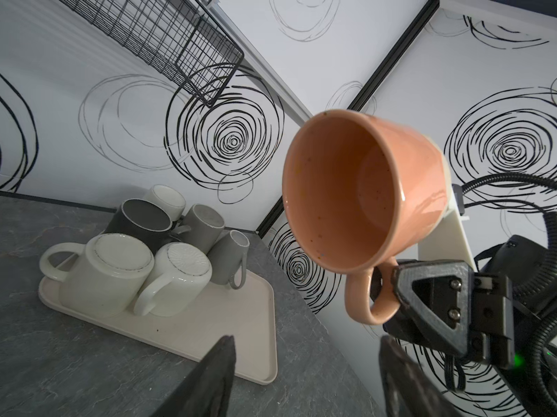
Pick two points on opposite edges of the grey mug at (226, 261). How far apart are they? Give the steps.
Physical size: about 11.9 cm
Opposite edges: (224, 284), (230, 231)
Apparent size = sqrt((230 - 224)^2 + (284 - 231)^2) = 53 px
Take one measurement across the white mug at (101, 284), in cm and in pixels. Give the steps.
Physical size: about 10.5 cm
Opposite edges: (91, 238), (108, 316)
Apparent size = sqrt((108 - 91)^2 + (316 - 238)^2) = 80 px
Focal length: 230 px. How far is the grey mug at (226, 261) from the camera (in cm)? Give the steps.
Depth = focal length * physical size / apparent size = 230 * 11.9 / 53 = 51.6 cm
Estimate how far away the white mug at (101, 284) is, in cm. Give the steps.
Depth = focal length * physical size / apparent size = 230 * 10.5 / 80 = 30.2 cm
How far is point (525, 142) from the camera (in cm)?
58.8
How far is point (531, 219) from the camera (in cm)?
55.6
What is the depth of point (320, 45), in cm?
59.8
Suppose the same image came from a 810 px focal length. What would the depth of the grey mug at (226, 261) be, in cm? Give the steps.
Depth = focal length * physical size / apparent size = 810 * 11.9 / 53 = 181.9 cm
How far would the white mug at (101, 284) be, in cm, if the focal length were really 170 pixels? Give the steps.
Depth = focal length * physical size / apparent size = 170 * 10.5 / 80 = 22.3 cm
